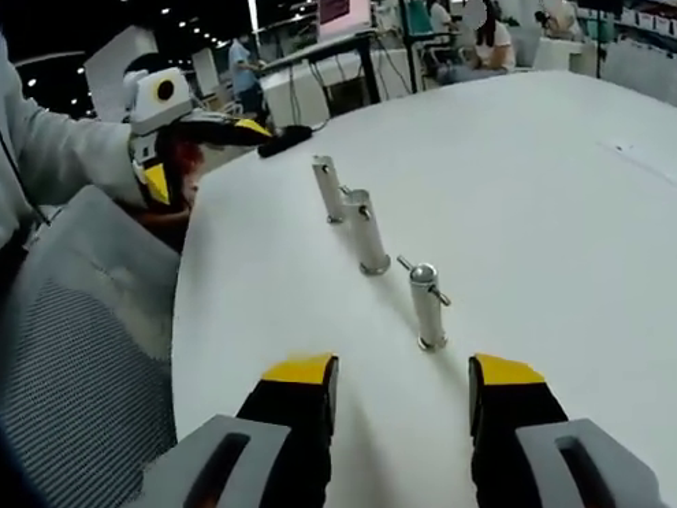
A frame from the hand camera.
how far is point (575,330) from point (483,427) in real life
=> 12.1 cm
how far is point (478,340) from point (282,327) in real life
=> 13.7 cm
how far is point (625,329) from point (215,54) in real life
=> 646.6 cm
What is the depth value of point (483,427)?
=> 6.6 cm
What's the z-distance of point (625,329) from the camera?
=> 11.1 cm
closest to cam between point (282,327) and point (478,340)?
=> Point (478,340)
